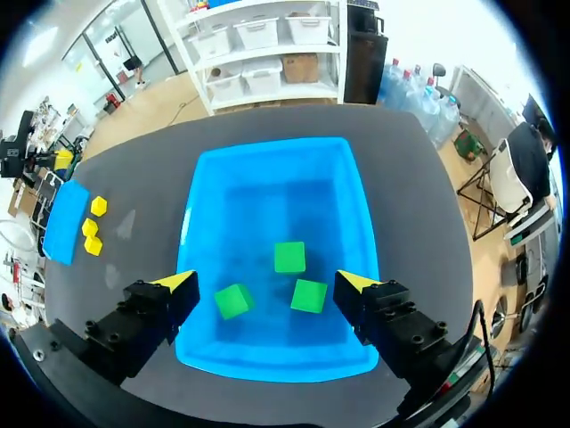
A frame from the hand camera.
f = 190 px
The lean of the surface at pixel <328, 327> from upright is 88°.
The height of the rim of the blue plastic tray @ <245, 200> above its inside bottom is 6.5 cm.
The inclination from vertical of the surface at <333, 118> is 90°.
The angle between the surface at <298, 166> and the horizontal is 87°.
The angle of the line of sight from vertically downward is 24°.
